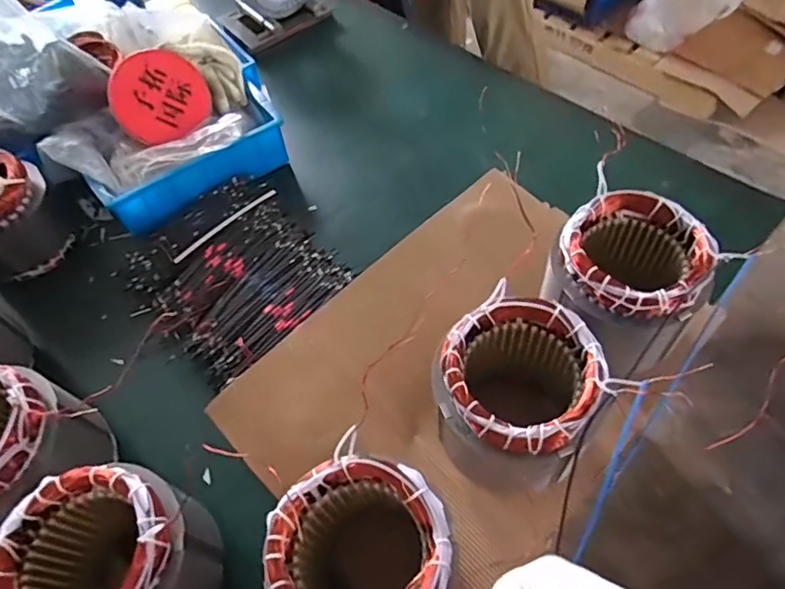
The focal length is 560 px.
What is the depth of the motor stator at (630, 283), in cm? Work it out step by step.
Opposite edges: (718, 242), (610, 371)
True size: about 17.6 cm
Size in the image = sqrt((718 - 610)^2 + (371 - 242)^2) = 168 px
Depth = focal length * true size / size in the image = 560 * 17.6 / 168 = 58.7 cm
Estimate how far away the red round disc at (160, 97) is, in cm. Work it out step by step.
Opposite edges: (107, 97), (212, 97)
True size: about 14.7 cm
Size in the image = 212 - 107 = 105 px
Depth = focal length * true size / size in the image = 560 * 14.7 / 105 = 78.4 cm
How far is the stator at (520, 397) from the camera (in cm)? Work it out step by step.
Opposite edges: (559, 304), (471, 480)
True size: about 19.2 cm
Size in the image = sqrt((559 - 471)^2 + (480 - 304)^2) = 197 px
Depth = focal length * true size / size in the image = 560 * 19.2 / 197 = 54.6 cm
